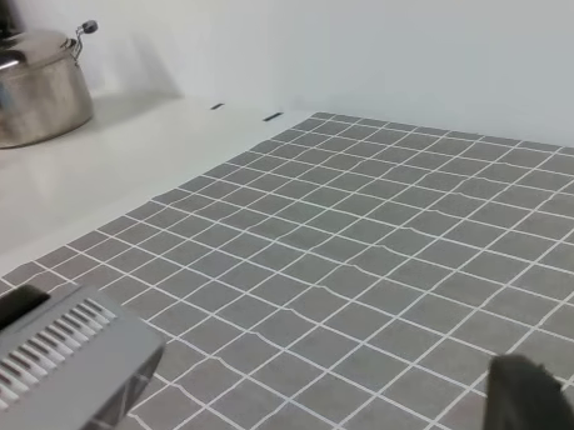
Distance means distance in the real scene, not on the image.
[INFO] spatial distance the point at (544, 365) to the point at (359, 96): 0.570 m
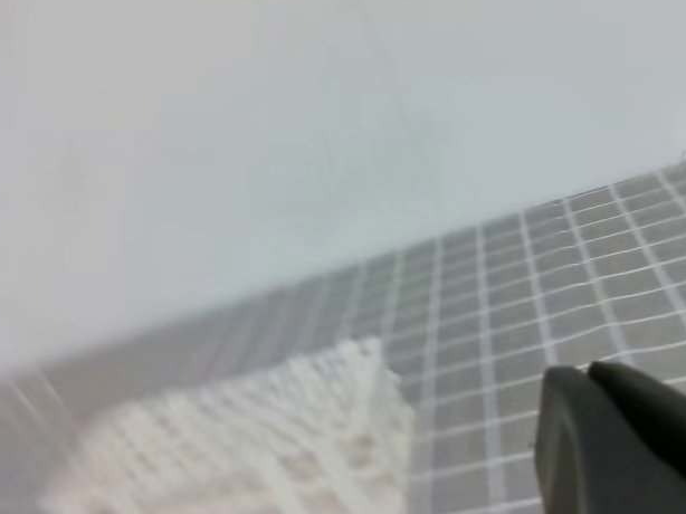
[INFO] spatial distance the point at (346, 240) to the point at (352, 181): 0.076 m
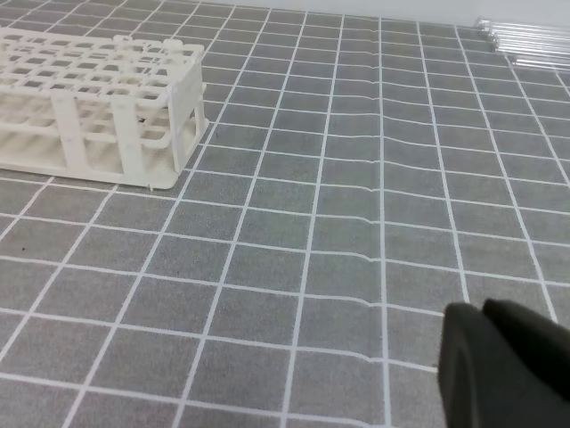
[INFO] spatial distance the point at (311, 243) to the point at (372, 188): 0.082 m
